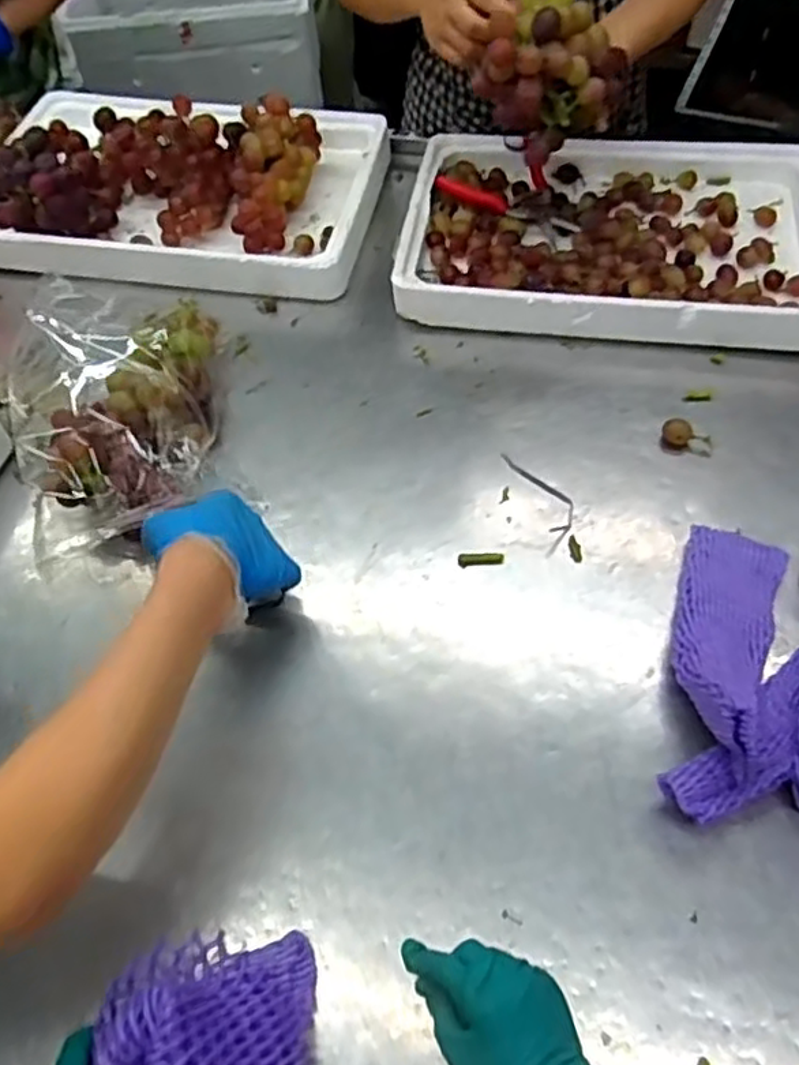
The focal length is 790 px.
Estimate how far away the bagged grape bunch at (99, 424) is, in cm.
74.8
